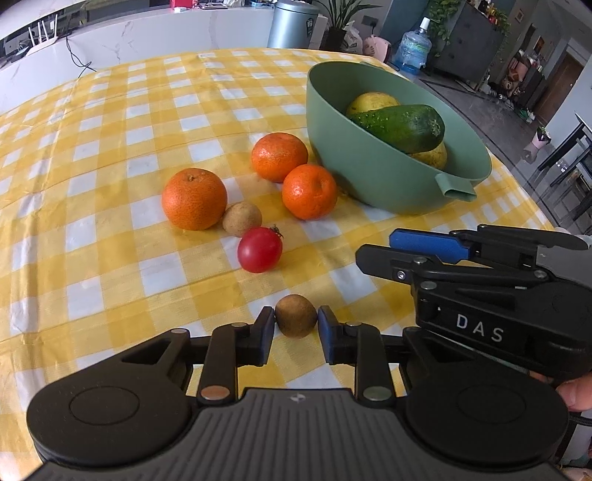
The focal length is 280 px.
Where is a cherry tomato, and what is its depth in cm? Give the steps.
Position in the image: (259, 246)
Edges: (259, 226), (261, 272)
Size in the image = sqrt((261 - 259)^2 + (272 - 226)^2) = 46 px
Physical size ≈ 3.0 cm
Depth = focal length * physical size / size in the image = 280 * 3.0 / 46 = 18.3 cm
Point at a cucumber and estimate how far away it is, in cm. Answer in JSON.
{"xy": [414, 129], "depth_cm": 14.1}
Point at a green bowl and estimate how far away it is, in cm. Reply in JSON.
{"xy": [374, 172], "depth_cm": 19.4}
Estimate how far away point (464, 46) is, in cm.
189.4
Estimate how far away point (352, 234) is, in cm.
22.7
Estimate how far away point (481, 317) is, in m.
0.082
